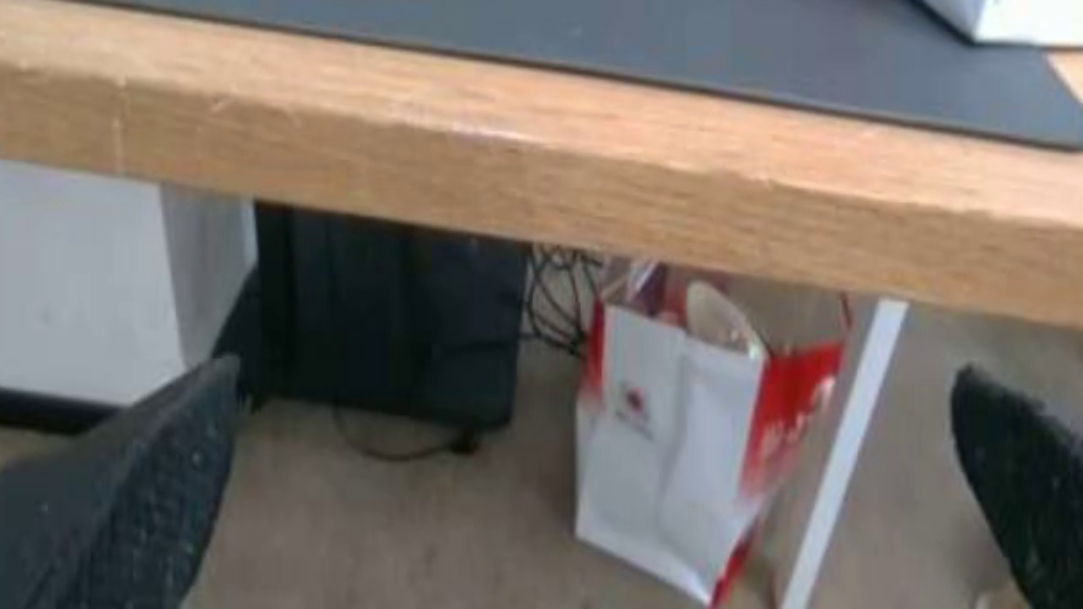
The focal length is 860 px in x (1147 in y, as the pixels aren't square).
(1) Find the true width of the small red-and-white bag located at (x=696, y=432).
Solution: ~27.1 centimetres
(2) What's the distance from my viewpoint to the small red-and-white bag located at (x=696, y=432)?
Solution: ~104.5 centimetres
